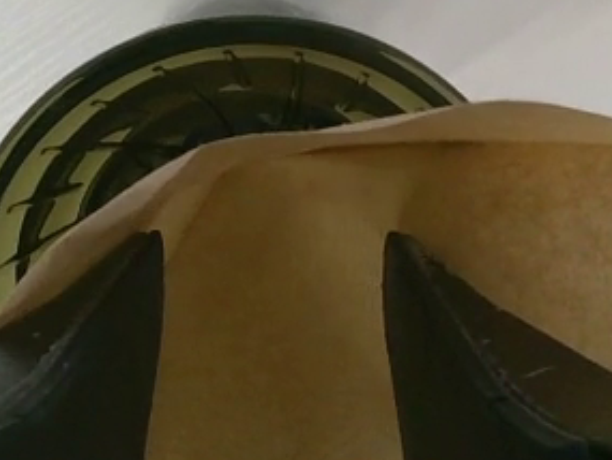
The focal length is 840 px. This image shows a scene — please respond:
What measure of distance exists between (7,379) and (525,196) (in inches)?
3.02

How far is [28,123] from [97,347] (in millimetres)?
53

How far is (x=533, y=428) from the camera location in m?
0.068

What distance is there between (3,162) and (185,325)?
0.140 ft

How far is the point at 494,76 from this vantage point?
349mm

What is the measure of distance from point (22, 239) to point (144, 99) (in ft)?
0.112

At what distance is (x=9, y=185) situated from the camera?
0.142 metres

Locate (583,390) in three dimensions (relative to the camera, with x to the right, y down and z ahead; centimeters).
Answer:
(2.6, 1.5, 8.1)

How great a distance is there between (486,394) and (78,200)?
97 millimetres

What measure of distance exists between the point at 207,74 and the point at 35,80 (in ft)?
0.703

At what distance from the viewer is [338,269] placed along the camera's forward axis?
0.151 metres

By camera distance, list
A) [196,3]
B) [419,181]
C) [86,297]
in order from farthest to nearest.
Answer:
[196,3] → [419,181] → [86,297]

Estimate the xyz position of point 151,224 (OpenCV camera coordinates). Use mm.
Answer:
(-25, -1, 135)

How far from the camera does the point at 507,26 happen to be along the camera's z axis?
34.3 centimetres

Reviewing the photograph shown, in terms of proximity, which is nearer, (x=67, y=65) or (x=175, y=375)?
(x=175, y=375)

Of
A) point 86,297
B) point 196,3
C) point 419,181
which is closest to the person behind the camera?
point 86,297

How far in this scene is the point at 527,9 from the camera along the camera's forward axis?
34.1 cm

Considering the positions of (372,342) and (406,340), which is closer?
(406,340)

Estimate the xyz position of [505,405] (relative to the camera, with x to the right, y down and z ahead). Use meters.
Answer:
(0.018, 0.015, 0.078)

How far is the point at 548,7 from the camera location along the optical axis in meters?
0.342

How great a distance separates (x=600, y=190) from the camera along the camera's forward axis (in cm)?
11.8

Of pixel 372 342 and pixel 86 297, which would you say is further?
pixel 372 342

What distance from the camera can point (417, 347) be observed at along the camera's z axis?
11.7cm
